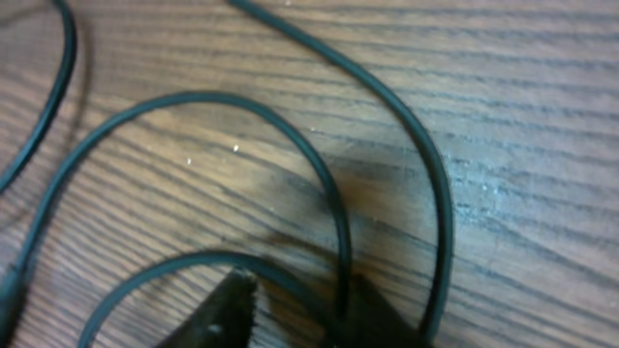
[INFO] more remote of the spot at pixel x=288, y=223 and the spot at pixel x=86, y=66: The spot at pixel x=86, y=66.
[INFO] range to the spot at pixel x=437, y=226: 9.7 centimetres.
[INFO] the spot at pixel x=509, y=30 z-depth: 10.1 centimetres.
